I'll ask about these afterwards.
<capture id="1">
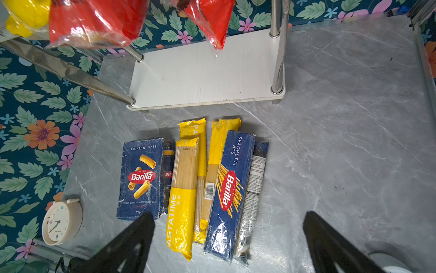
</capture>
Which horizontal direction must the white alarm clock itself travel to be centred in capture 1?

right

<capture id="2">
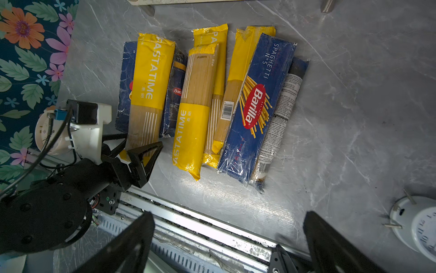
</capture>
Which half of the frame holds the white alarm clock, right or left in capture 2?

right

